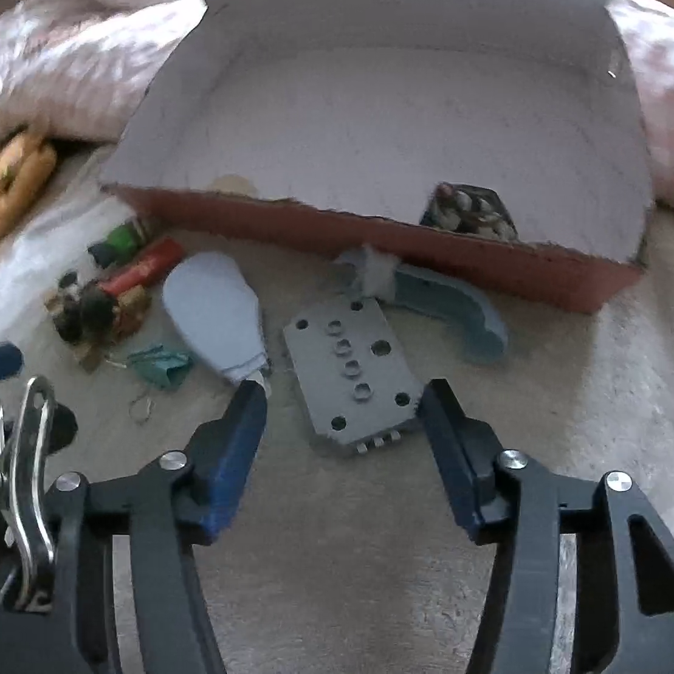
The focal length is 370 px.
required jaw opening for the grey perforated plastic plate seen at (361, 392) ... 4 cm
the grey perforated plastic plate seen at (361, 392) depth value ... 13 cm
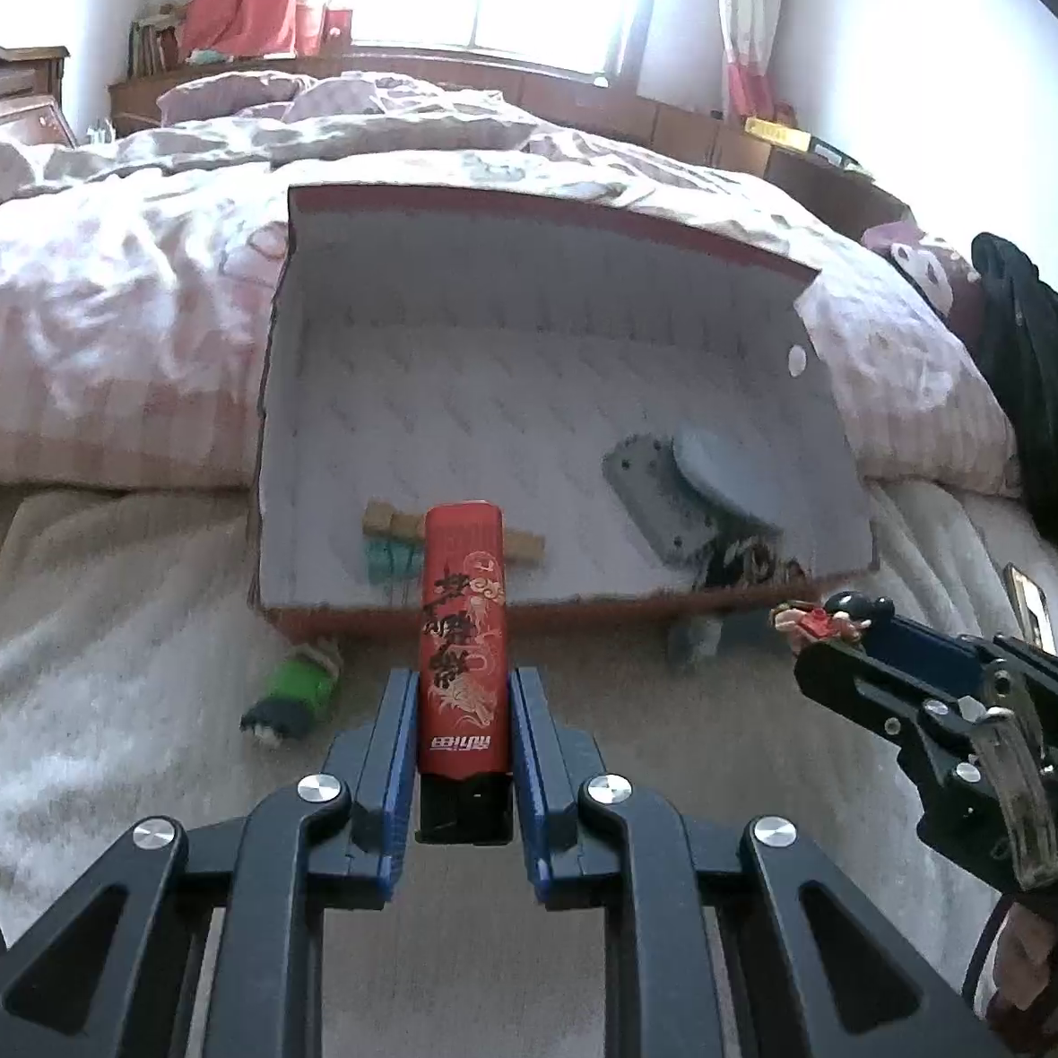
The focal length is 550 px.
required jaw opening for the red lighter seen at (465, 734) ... 2 cm
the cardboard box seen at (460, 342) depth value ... 27 cm
